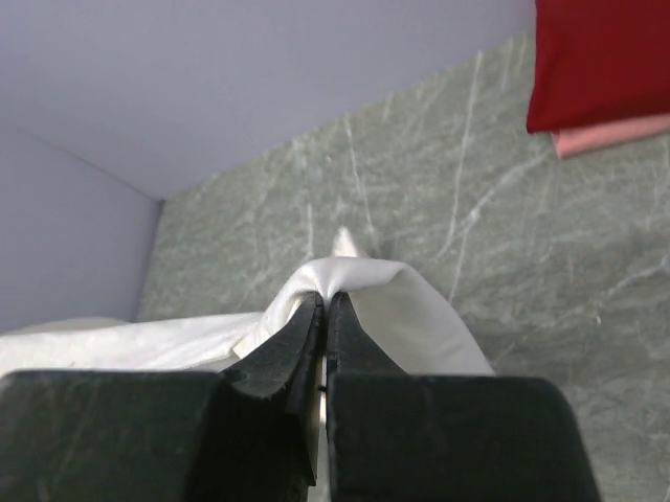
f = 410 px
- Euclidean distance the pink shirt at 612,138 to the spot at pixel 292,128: 530 mm
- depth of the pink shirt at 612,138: 449 mm
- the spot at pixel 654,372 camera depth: 365 mm
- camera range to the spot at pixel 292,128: 786 mm
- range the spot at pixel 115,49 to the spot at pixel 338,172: 401 mm
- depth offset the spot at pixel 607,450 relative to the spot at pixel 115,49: -279 mm
